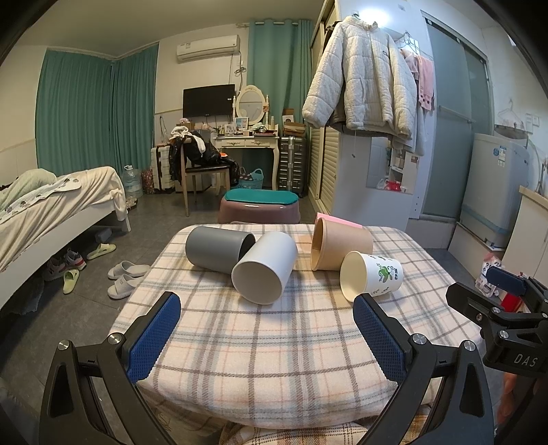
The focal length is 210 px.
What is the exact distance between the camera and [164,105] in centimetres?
240.8

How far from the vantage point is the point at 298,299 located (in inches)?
11.33

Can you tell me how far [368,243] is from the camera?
311mm

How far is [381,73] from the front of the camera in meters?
0.746

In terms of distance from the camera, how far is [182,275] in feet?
1.073

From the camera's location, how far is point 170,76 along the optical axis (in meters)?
2.195

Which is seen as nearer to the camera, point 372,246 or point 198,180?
point 372,246

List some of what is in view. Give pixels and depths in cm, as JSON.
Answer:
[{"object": "grey cup", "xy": [216, 249], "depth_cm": 30.8}, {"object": "teal cushion", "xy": [261, 196], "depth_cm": 87.1}, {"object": "brown paper cup", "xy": [343, 247], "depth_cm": 30.7}, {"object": "white cup", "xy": [265, 270], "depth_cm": 25.1}, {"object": "hanging jacket", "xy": [360, 75], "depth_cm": 76.2}, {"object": "plaid-covered table", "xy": [260, 342], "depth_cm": 22.1}]

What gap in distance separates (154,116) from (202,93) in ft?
2.836

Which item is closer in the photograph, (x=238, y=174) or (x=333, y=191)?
(x=333, y=191)

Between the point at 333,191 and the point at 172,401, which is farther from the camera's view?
the point at 333,191

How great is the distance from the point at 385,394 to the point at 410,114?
116.3 centimetres

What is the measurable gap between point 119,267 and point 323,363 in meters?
1.248

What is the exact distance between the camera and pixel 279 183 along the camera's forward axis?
2.416 m

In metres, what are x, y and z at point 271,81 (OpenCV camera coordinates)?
(0.063, -1.956, 2.191)

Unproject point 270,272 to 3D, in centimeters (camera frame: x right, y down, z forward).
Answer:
(0.5, 4.6, 25.0)

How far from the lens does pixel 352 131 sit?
955 millimetres

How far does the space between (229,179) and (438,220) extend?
1.823 metres
